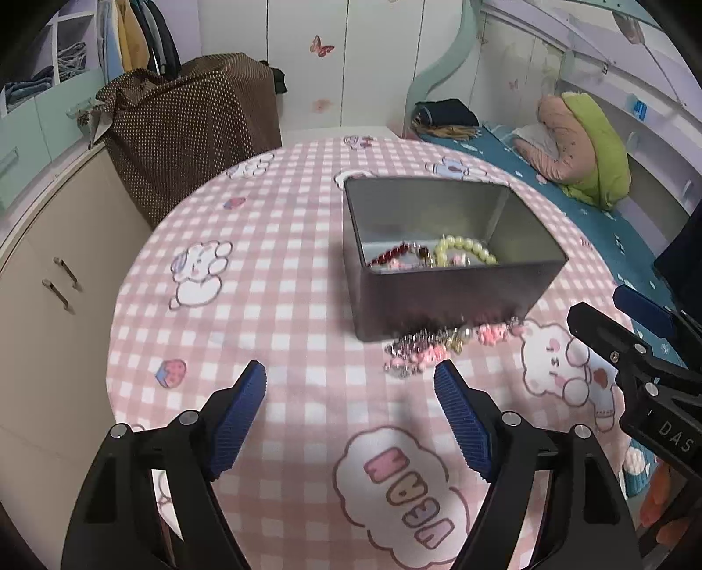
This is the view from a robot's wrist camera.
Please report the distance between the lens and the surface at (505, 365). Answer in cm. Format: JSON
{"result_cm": 16.7}

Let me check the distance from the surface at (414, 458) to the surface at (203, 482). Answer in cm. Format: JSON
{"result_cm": 11.8}

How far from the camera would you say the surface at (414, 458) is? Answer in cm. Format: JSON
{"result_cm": 12.9}

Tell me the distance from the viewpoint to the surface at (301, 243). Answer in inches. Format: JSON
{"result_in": 9.3}

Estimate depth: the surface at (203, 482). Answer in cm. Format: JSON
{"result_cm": 4.7}

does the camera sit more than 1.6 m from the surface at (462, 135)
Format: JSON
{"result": false}

